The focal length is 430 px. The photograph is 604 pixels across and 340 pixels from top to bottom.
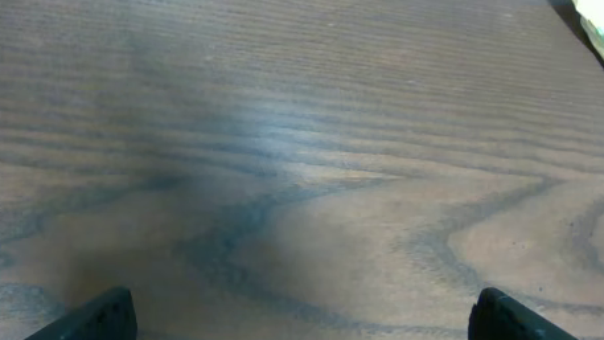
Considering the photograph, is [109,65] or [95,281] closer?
[95,281]

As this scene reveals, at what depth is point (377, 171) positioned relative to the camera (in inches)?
8.90

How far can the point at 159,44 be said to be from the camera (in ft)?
0.707

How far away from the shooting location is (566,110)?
0.287 m

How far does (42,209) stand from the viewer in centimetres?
17.3

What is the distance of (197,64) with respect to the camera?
218 millimetres

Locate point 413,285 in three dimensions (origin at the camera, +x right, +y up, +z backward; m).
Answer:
(0.054, -0.056, -0.209)

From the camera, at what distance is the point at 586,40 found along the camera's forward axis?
0.324 meters

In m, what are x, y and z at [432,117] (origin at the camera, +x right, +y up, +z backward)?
(0.077, 0.031, -0.251)

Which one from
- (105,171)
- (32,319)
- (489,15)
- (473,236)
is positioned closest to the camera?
(32,319)

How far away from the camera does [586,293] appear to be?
0.237 m

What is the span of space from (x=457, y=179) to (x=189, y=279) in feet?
0.499

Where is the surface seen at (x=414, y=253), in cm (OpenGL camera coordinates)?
(5.6, -4.1, -21.5)

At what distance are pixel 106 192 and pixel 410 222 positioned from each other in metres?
0.145

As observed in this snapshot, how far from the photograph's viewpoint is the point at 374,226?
0.703ft

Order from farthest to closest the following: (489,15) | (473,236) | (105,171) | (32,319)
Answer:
(489,15), (473,236), (105,171), (32,319)

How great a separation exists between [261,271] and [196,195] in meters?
0.045

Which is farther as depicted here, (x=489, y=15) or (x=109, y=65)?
(x=489, y=15)

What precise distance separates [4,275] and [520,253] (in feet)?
0.794

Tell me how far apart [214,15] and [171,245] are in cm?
12.6

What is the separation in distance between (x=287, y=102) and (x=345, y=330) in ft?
0.376

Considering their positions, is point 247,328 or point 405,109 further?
point 405,109

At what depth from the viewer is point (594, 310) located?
0.768ft
